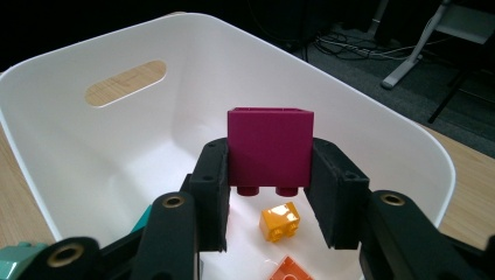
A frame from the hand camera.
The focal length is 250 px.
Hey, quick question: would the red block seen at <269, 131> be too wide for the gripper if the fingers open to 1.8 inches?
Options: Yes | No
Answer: No
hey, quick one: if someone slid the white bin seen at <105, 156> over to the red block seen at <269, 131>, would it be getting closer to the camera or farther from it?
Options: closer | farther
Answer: closer
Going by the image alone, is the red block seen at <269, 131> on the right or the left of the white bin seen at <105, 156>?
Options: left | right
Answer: right
